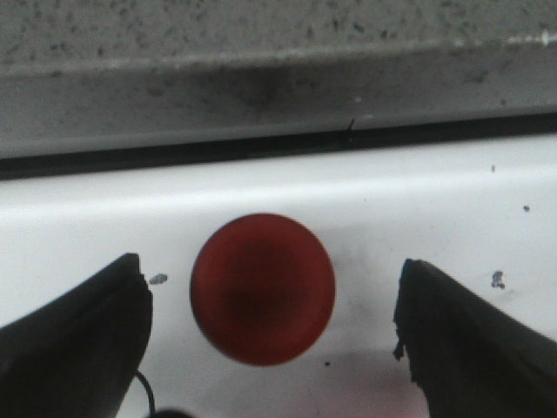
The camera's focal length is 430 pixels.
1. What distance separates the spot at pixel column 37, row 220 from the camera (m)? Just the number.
0.191
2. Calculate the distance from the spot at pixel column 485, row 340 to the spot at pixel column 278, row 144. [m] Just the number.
0.142
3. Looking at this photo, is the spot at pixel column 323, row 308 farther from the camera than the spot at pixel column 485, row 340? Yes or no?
yes
